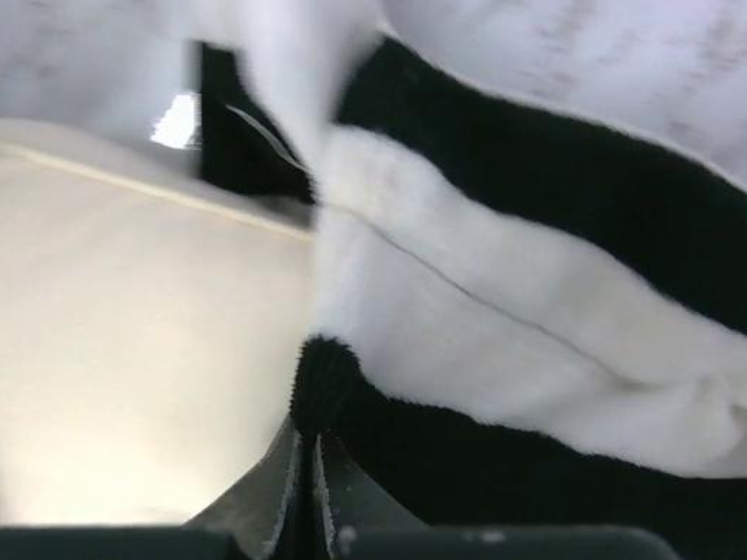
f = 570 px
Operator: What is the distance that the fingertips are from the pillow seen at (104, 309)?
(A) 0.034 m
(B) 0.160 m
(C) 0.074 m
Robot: C
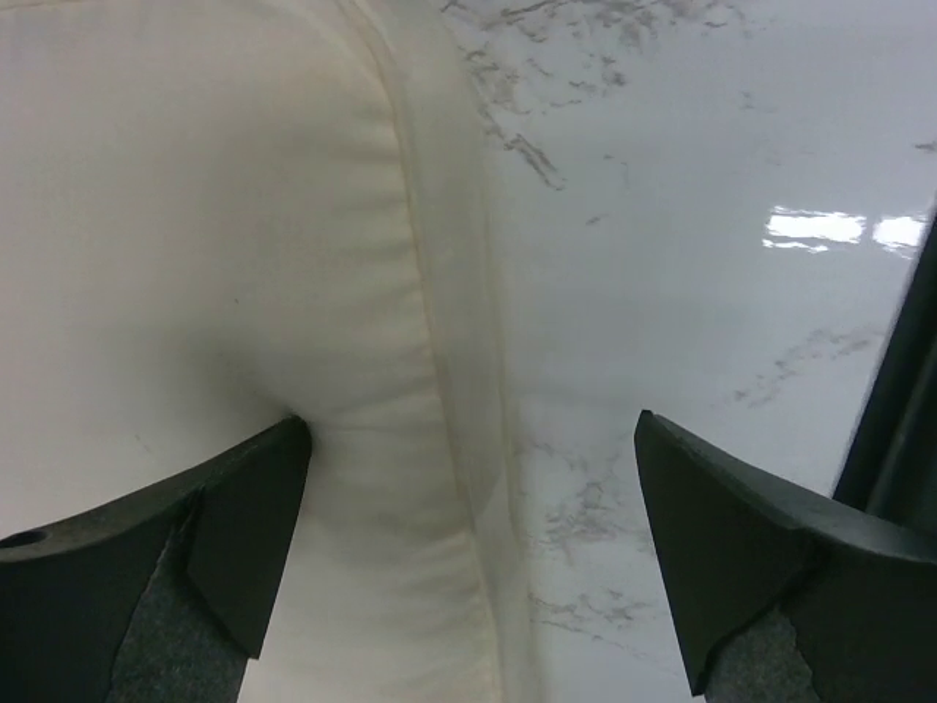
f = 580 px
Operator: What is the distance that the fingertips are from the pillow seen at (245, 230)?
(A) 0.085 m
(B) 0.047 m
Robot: A
